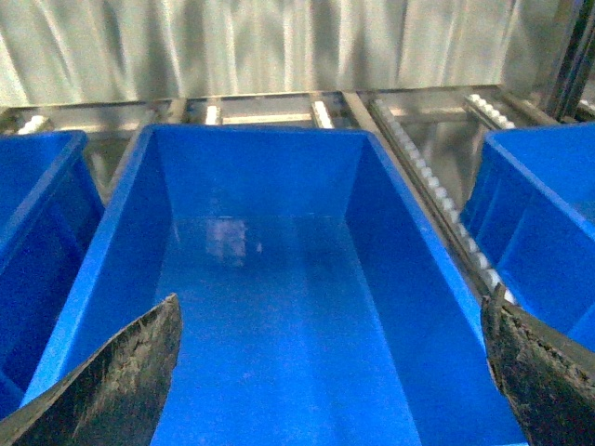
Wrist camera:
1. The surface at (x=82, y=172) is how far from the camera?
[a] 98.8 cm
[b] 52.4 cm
[b] 52.4 cm
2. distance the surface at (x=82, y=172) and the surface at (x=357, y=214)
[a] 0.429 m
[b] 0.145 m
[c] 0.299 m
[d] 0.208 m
[a] 0.429 m
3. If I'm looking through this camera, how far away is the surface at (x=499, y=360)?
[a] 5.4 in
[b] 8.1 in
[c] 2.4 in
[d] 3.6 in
[d] 3.6 in
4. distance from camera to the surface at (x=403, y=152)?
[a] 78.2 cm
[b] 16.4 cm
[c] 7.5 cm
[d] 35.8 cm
[a] 78.2 cm
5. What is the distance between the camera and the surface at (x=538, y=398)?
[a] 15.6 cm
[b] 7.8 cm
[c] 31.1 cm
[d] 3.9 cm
[b] 7.8 cm
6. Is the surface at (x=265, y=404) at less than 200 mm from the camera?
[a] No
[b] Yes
[a] No
